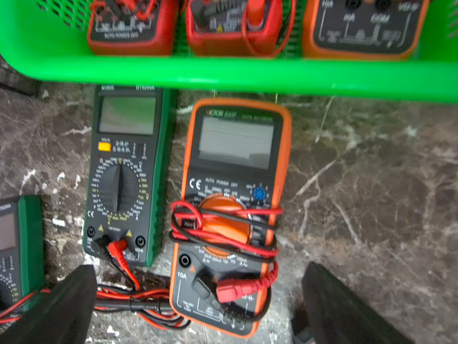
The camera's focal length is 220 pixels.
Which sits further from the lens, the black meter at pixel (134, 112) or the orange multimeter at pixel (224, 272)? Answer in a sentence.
My answer is the black meter.
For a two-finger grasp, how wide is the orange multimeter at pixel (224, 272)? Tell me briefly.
3.1 inches wide.
